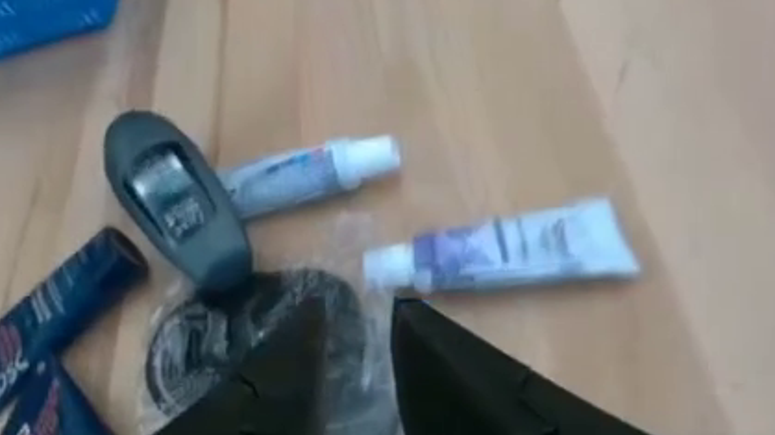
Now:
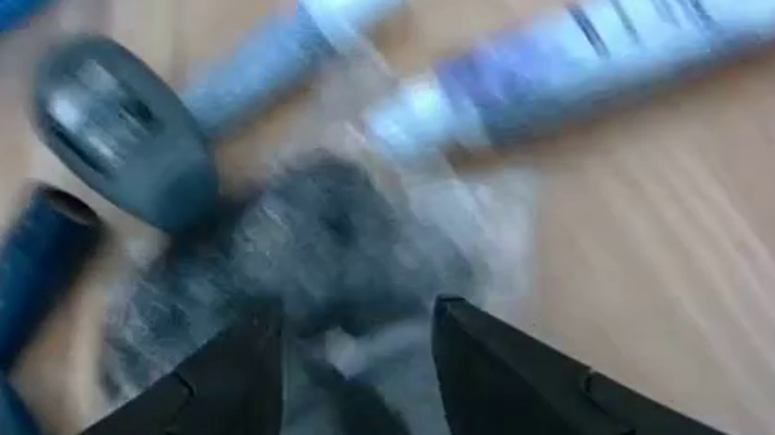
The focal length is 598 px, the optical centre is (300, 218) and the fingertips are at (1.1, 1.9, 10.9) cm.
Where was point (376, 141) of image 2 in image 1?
[364, 269]
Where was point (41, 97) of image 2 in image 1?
[114, 157]
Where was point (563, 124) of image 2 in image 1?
[473, 296]
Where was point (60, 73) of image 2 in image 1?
[139, 150]
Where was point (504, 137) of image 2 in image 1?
[440, 291]
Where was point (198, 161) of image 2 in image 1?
[238, 247]
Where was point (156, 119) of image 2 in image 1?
[211, 208]
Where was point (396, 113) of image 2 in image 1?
[382, 257]
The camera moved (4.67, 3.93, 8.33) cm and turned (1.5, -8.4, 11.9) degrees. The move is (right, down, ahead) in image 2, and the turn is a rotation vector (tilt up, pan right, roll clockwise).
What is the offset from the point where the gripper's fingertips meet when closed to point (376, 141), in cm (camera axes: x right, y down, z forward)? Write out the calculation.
In image 1: (364, 269)
Lens distortion: small
Corrected for the turn = (364, 269) rotated by (-1.5, 8.4, -11.9) degrees = (466, 262)
Disparity in y = 262 − 141 = 121 px
Pixels from centre = 262 − 218 = 44 px
Depth = (focal length × move down − pixels from centre × move ahead) / disparity = (598 × 3.93 − 44 × 8.33) / 121 = (2350.14 − 366.52) / 121 = 1983.62 / 121 = 16.4 cm
Right of the camera = (x − centre x) × depth / focal length = (376 − 300) × 16.4 / 598 = 2.1 cm
Down from the camera = (y − centre y) × depth / focal length = (141 − 218) × 16.4 / 598 = -2.1 cm
Offset = (right, down, depth) − fingertips = (2.1, -2.1, 16.4) − (1.1, 1.9, 10.9) = (1.0, -4.0, 5.5) cm
Between the fingers? no
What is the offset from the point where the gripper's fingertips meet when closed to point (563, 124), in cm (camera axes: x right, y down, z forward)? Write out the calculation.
In image 1: (473, 296)
Lens distortion: small
Corrected for the turn = (473, 296) rotated by (-1.5, 8.4, -11.9) degrees = (588, 268)
Disparity in y = 268 − 124 = 144 px
Pixels from centre = 268 − 218 = 50 px
Depth = (focal length × move down − pixels from centre × move ahead) / disparity = (598 × 3.93 − 50 × 8.33) / 144 = (2350.14 − 416.5) / 144 = 1933.64 / 144 = 13.4 cm
Right of the camera = (x − centre x) × depth / focal length = (563 − 300) × 13.4 / 598 = 5.9 cm
Down from the camera = (y − centre y) × depth / focal length = (124 − 218) × 13.4 / 598 = -2.1 cm
Offset = (right, down, depth) − fingertips = (5.9, -2.1, 13.4) − (1.1, 1.9, 10.9) = (4.8, -4.0, 2.5) cm
Between the fingers? no
